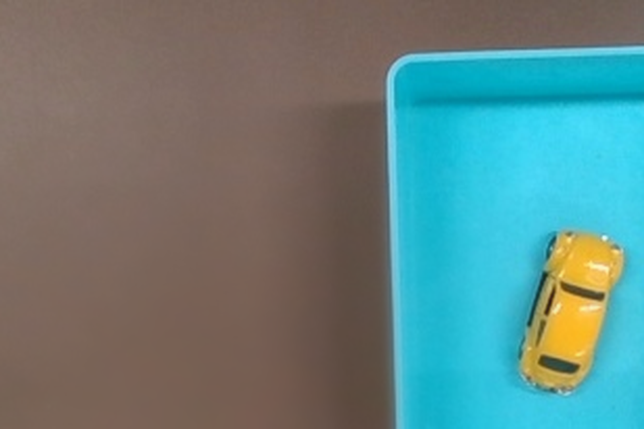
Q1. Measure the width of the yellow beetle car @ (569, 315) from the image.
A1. I'd say 0.043 m.

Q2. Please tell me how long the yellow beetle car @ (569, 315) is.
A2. Around 0.107 m, longest side.

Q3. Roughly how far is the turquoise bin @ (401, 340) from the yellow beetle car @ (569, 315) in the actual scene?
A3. Approximately 0.125 m.

